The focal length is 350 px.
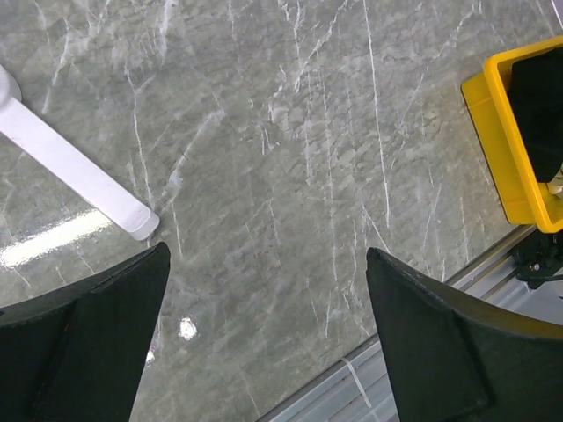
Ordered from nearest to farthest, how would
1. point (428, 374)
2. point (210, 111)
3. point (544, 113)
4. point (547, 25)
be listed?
point (428, 374) < point (210, 111) < point (544, 113) < point (547, 25)

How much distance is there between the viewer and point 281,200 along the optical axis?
1.277 feet

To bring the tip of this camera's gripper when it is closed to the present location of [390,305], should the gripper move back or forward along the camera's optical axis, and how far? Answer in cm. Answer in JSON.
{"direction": "back", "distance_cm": 3.2}

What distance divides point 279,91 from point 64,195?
0.249m

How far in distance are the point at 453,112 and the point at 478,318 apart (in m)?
0.495

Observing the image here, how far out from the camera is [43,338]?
0.237 feet

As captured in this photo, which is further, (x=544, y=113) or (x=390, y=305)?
(x=544, y=113)

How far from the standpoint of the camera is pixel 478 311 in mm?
80

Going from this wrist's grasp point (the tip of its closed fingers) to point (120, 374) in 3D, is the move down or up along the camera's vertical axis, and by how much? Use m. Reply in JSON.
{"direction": "down", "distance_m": 0.032}

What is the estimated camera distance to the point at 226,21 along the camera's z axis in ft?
1.261

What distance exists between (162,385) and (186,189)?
194mm

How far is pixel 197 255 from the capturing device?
353mm

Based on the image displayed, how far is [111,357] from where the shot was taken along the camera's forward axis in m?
0.100

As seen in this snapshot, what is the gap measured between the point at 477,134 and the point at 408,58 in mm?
153

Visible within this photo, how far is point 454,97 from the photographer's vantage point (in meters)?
0.494

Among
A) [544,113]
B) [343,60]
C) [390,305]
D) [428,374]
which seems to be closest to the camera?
[428,374]

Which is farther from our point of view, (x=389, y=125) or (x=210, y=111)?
(x=389, y=125)

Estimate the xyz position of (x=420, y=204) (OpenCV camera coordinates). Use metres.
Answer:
(0.186, -0.012, 0.456)

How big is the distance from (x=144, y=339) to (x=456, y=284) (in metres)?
0.450

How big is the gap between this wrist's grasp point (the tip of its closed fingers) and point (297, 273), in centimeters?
24.7

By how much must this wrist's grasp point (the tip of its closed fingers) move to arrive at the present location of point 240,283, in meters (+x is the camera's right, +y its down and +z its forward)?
(-0.036, 0.057, 0.217)

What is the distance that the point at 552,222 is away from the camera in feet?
1.496

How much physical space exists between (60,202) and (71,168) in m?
0.038

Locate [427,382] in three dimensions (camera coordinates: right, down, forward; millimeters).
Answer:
(38, 43, 87)

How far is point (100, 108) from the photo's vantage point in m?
0.333

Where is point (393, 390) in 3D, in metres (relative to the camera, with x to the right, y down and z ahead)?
(0.038, 0.059, 0.114)

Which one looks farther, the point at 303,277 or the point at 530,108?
the point at 530,108
